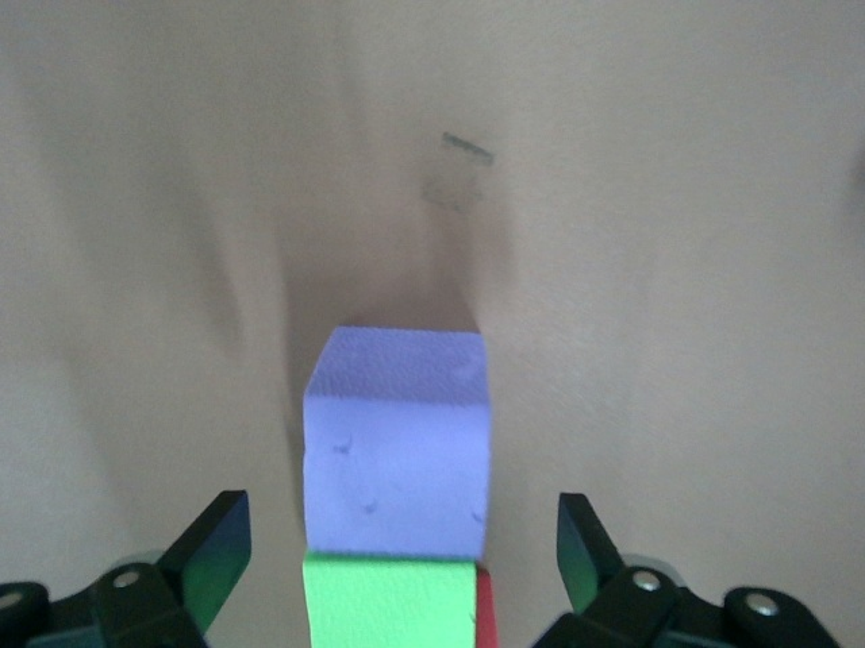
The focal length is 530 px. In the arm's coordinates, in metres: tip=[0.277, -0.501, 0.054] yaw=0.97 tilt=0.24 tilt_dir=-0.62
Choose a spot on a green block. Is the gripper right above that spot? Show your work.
Green block: at (365, 601)
Spot straight below the gripper: (404, 515)
Offset right in the image ≈ -0.016 m
Offset up in the image ≈ -0.034 m
Image right, in the arm's axes = (cos(yaw), sin(yaw)) = (cos(0.97), sin(0.97)) = (0.565, 0.825)
Image up, in the arm's axes = (-sin(yaw), cos(yaw)) = (-0.825, 0.565)
Move = offset right × image right + offset up × image up = -0.016 × (0.565, 0.825) + (-0.034) × (-0.825, 0.565) = (0.019, -0.032) m
Target = tip + move = (0.277, -0.501) + (0.019, -0.032) = (0.296, -0.533) m
Length of the move = √(0.019² + (-0.032)²) = 0.037 m
Lined up (within 0.02 m)? 0.037 ≥ 0.02, so no
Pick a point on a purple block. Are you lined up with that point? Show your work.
Purple block: at (398, 397)
Spot straight below the gripper: (404, 515)
Offset right in the image ≈ -0.002 m
Offset up in the image ≈ 0.041 m
Image right, in the arm's axes = (cos(yaw), sin(yaw)) = (cos(0.97), sin(0.97)) = (0.565, 0.825)
Image up, in the arm's axes = (-sin(yaw), cos(yaw)) = (-0.825, 0.565)
Move = offset right × image right + offset up × image up = -0.002 × (0.565, 0.825) + 0.041 × (-0.825, 0.565) = (-0.035, 0.022) m
Target = tip + move = (0.277, -0.501) + (-0.035, 0.022) = (0.242, -0.479) m
Length of the move = √((-0.035)² + 0.022²) = 0.041 m
Lined up (within 0.02 m)? 0.041 ≥ 0.02, so no
